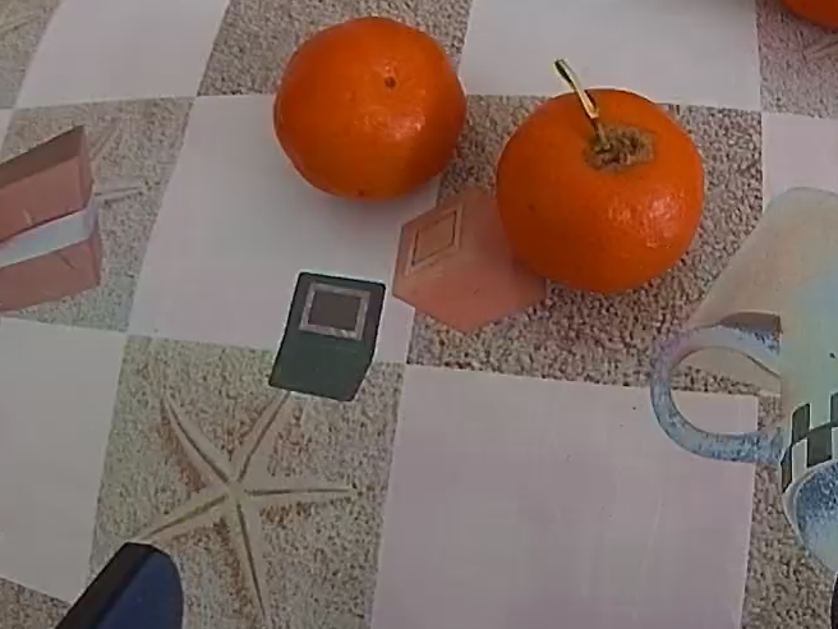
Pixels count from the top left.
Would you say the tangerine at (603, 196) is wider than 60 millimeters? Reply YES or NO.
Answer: NO
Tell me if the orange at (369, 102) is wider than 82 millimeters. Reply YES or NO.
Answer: NO
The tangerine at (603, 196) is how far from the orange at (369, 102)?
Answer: 46 millimeters
